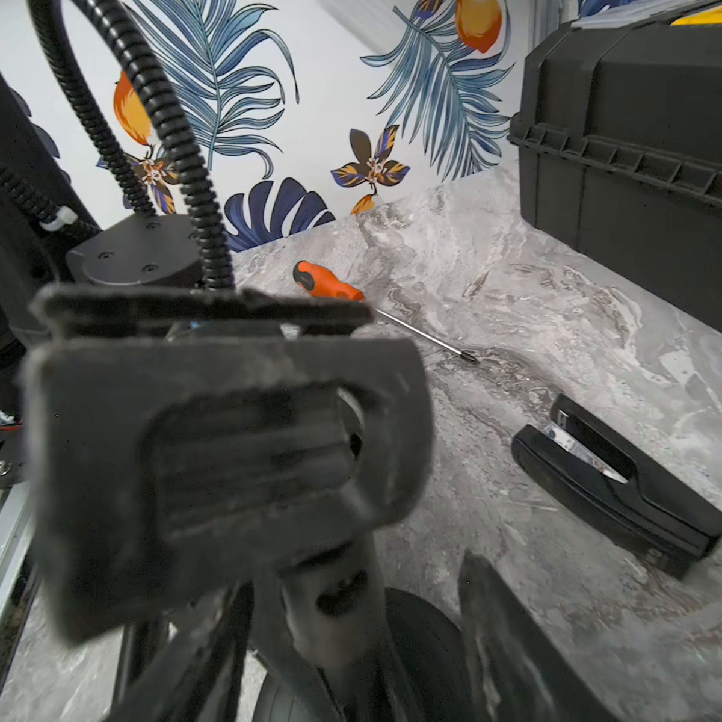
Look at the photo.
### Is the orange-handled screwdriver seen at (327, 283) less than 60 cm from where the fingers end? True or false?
true

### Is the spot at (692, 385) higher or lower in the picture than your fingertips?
higher

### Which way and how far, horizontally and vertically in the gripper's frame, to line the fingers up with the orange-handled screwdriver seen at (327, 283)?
left: 4.0 cm, then down: 5.2 cm

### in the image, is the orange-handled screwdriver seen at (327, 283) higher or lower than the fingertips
higher

